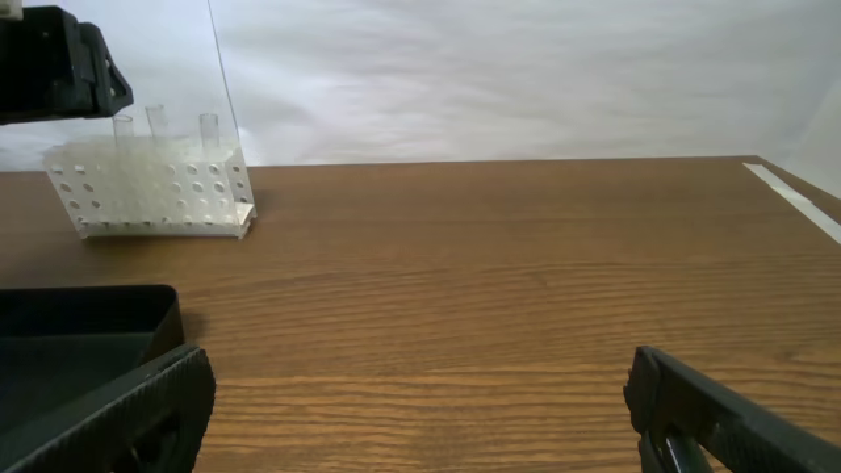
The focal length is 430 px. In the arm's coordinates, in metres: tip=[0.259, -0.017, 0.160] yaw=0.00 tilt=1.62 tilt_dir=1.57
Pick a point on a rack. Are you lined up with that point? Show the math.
Rack: at (151, 191)
Where the gripper would land if lowered straight down: below the picture
Error right in the picture ~ -0.291 m
Error up in the picture ~ 0.306 m
Picture right, in the arm's axes = (cos(yaw), sin(yaw)) = (cos(0.00), sin(0.00)) = (1.000, 0.000)
Picture up, in the arm's axes = (-sin(yaw), cos(yaw)) = (0.000, 1.000)
Move = error right * picture right + error up * picture up = -0.291 * (1.000, 0.000) + 0.306 * (0.000, 1.000) = (-0.291, 0.306) m
Target = tip + move = (0.259, -0.017) + (-0.291, 0.306) = (-0.032, 0.289) m
Distance to move = sqrt((-0.291)**2 + 0.306**2) = 0.422 m
Lined up (within 0.02 m)? 0.422 >= 0.02, so no
